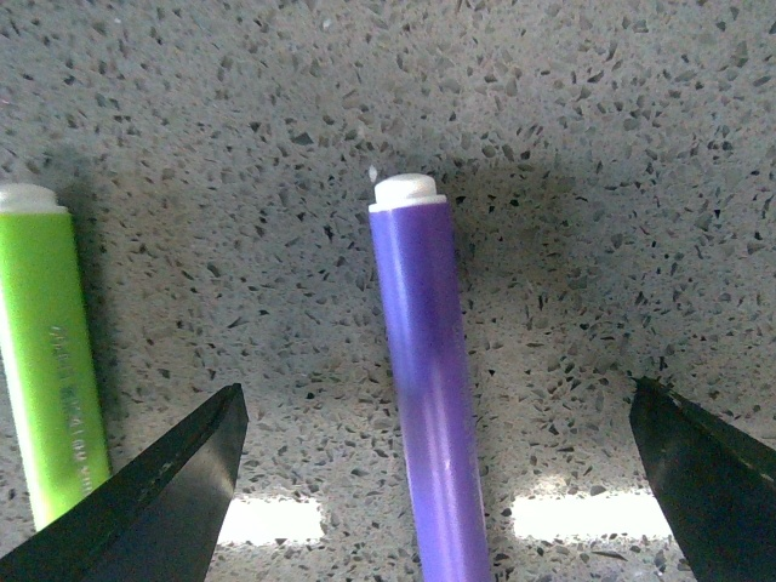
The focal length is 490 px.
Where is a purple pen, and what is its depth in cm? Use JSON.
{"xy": [431, 388], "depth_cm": 9.6}
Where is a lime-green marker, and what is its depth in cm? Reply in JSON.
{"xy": [52, 352], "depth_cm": 10.1}
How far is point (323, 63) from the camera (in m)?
0.10
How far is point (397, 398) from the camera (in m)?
0.10
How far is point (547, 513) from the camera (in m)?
0.12
